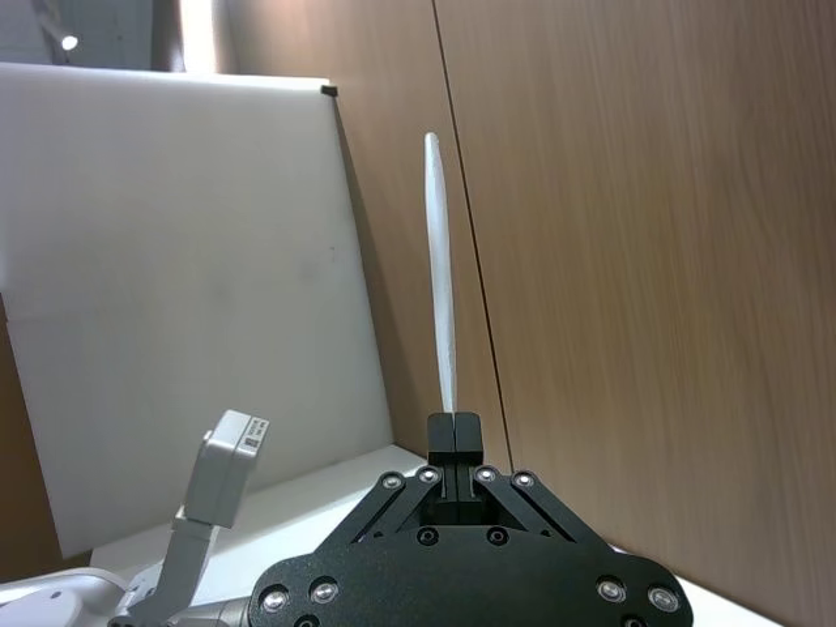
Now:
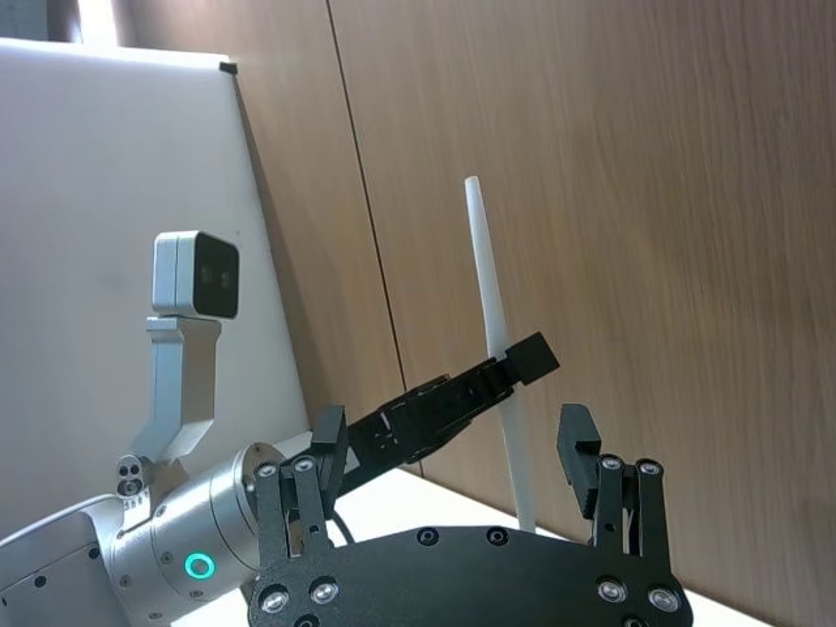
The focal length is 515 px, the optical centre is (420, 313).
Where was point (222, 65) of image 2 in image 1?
[323, 89]
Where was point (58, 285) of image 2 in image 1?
[173, 296]
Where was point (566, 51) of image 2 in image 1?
[706, 73]
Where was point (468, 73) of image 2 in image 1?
[590, 96]
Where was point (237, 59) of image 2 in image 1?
[337, 82]
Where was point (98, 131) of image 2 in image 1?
[212, 153]
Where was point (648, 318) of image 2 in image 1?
[793, 348]
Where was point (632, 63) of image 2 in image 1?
[787, 84]
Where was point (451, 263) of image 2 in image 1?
[561, 283]
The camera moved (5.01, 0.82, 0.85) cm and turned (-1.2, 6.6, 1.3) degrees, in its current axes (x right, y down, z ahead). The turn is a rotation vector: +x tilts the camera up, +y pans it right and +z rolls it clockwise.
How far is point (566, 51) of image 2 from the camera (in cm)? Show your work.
Same point in image 1: (706, 73)
Lens distortion: small
With the camera's turn undone = (706, 73) rotated by (1.2, -6.6, -1.3) degrees = (630, 68)
Parallax in x = 630 − 566 = 64 px
Pixels from centre = 630 − 420 = 210 px
Depth = (focal length × move right − pixels from centre × move ahead) / parallax = (515 × 5.01 − 210 × 0.85) / 64 = (2580.15 − 178.5) / 64 = 2401.65 / 64 = 37.5 cm
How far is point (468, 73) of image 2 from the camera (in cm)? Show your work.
Same point in image 1: (590, 96)
Lens distortion: small
With the camera's turn undone = (590, 96) rotated by (1.2, -6.6, -1.3) degrees = (523, 87)
Parallax in x = 523 − 468 = 55 px
Pixels from centre = 523 − 420 = 103 px
Depth = (focal length × move right − pixels from centre × move ahead) / parallax = (515 × 5.01 − 103 × 0.85) / 55 = (2580.15 − 87.55) / 55 = 2492.6 / 55 = 45.3 cm
